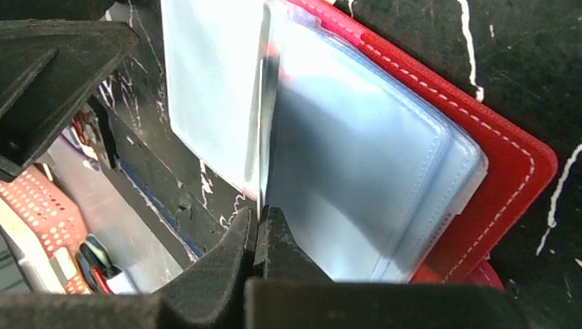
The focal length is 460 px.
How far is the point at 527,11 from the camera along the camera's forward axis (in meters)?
0.09

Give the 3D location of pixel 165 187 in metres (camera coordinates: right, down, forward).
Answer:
(-0.093, 0.017, 0.338)

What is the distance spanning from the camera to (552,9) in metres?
0.09

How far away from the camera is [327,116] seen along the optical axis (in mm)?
135

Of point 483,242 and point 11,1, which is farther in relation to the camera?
point 11,1

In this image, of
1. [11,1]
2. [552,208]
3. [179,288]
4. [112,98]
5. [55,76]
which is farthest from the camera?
[112,98]

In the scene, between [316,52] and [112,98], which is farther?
[112,98]

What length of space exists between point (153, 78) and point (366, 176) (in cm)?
17.0

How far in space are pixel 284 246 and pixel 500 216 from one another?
2.16 inches

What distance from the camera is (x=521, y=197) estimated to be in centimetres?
10.7

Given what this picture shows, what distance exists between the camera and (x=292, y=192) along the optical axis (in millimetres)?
167

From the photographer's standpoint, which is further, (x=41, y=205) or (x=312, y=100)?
(x=41, y=205)

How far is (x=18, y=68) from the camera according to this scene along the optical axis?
18.7 centimetres

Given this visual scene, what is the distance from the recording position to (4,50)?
0.595 feet

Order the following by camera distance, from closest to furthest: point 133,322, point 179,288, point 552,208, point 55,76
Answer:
1. point 133,322
2. point 179,288
3. point 552,208
4. point 55,76

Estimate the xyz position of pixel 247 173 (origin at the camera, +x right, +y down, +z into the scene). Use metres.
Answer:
(-0.018, 0.004, 0.189)

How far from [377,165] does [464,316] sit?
0.315 feet

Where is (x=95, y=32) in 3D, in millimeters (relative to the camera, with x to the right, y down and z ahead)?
(-85, -58, 197)

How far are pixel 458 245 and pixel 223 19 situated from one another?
103mm

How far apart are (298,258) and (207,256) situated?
0.02 meters

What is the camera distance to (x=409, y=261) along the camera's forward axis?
0.439 ft

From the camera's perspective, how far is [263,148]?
16.8cm

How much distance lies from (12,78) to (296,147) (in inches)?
5.01
